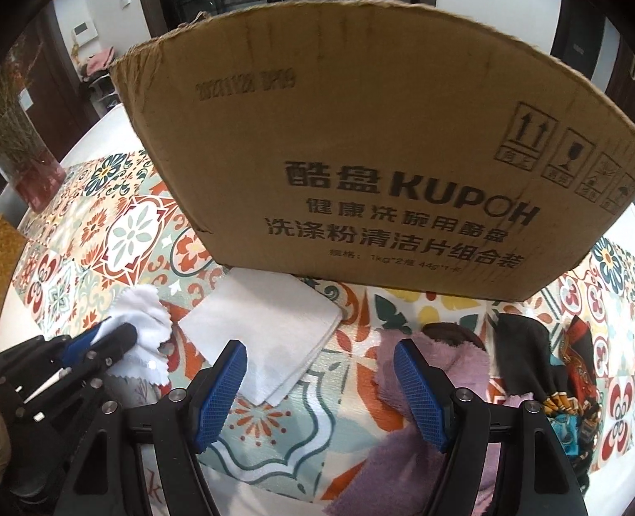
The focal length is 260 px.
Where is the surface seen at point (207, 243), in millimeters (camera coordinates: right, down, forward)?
(-68, -10, 149)

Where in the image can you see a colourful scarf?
(574, 354)

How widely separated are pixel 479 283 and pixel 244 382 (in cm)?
15.5

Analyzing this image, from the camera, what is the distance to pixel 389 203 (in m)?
0.096

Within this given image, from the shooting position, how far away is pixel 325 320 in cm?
15.5

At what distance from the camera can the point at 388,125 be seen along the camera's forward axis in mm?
67

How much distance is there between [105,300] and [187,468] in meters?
0.210

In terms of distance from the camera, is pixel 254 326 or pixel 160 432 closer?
pixel 160 432

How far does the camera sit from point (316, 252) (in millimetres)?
138

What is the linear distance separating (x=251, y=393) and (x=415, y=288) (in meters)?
0.121

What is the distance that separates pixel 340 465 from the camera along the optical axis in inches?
4.40

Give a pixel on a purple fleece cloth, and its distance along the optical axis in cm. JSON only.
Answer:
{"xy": [445, 358], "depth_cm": 12.3}

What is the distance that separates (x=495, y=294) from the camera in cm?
14.2

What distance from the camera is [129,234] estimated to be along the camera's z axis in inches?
8.34

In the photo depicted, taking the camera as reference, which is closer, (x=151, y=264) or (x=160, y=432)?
(x=160, y=432)

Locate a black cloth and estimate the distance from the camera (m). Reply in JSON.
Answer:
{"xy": [524, 354], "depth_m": 0.124}

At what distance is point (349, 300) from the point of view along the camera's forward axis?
0.539ft

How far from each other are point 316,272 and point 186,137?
0.354ft

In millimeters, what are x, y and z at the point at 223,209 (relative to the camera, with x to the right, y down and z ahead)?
(-45, -24, 117)

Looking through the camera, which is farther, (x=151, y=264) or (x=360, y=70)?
(x=151, y=264)
